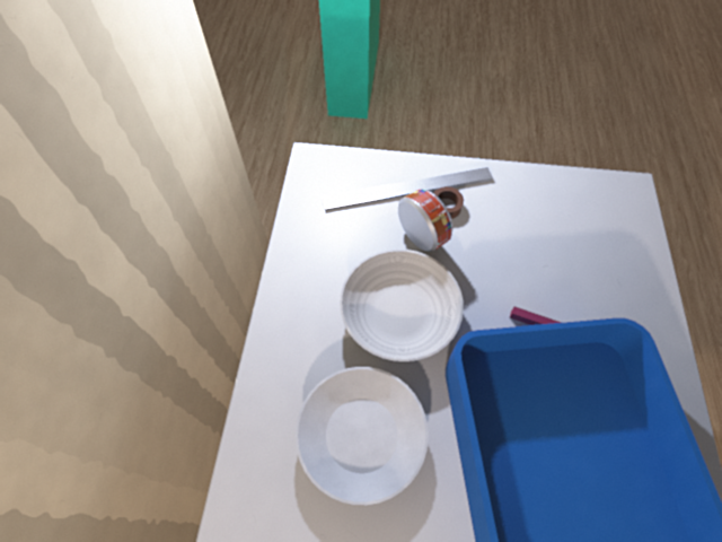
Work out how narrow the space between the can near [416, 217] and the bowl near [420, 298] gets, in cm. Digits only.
1.3
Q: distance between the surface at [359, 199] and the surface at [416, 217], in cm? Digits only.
12.3
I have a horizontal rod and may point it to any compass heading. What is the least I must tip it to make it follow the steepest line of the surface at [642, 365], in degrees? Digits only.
90
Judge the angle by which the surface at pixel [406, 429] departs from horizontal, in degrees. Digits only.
33
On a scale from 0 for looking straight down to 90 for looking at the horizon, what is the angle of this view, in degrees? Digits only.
29
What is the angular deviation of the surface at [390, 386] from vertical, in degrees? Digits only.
52
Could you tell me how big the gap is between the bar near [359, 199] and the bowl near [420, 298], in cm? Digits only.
11.2
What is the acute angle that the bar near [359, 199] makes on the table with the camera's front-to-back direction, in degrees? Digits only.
77
